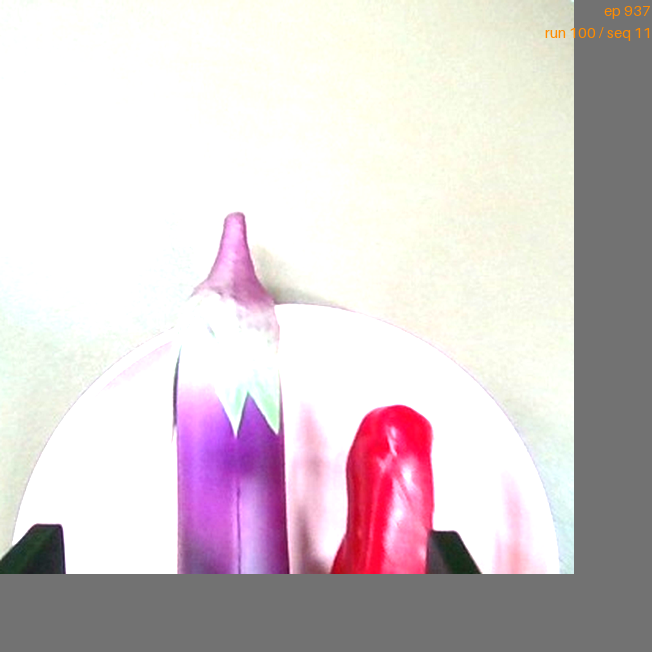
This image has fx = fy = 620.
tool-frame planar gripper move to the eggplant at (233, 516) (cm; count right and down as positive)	[-0.5, -0.5]
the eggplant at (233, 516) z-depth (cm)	18.5
